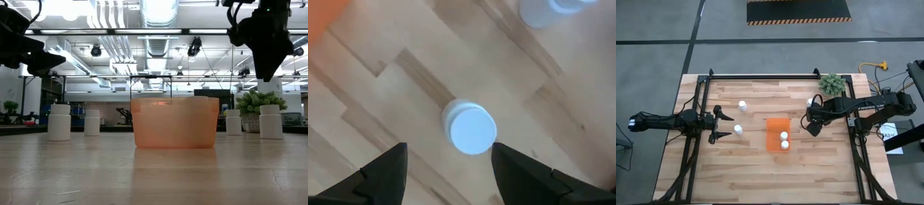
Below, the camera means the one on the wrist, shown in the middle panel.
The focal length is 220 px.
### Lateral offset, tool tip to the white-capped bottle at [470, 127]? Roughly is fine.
right 16 millimeters

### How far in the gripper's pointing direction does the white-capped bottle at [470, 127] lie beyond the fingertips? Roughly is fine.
roughly 52 millimeters

